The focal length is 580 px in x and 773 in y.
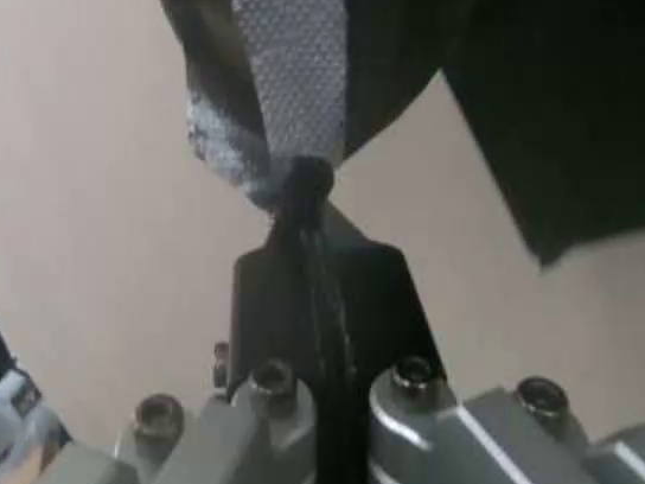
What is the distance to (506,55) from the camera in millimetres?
323

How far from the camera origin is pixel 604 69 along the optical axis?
1.009ft

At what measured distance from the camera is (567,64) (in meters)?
0.31

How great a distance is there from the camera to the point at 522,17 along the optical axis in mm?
309

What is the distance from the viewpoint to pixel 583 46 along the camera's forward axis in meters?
0.30

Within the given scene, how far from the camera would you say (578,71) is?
0.31 meters

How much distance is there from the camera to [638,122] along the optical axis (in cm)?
31.5

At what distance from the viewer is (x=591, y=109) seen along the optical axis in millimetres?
321
